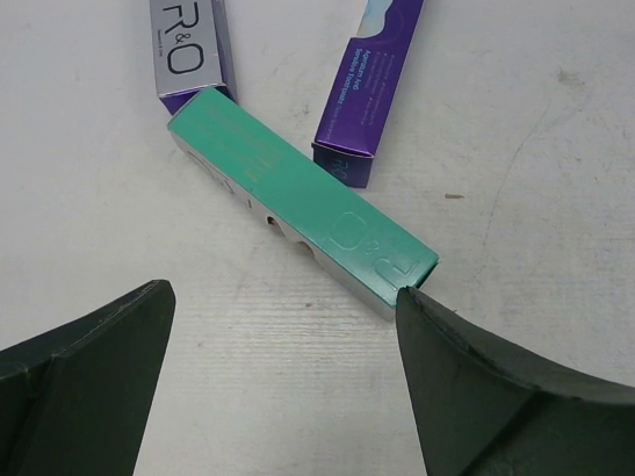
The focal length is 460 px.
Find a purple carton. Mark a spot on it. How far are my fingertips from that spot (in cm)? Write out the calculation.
Where the fingertips would meet: pixel (282, 295), depth ~ 14.9 cm
Purple carton: pixel (359, 105), depth ~ 28.4 cm
Ahead = object depth - fingertip depth = 28.4 - 14.9 = 13.5 cm
Right of the fingertips ~ 4.3 cm
Down from the fingertips ~ -10.3 cm
Distance = sqrt(ahead**2 + right**2 + down**2) = sqrt(13.5**2 + 4.3**2 + (-10.3)**2) = 17.5 cm
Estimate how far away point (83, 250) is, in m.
0.323
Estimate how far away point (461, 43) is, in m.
0.348
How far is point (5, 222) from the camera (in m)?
0.336
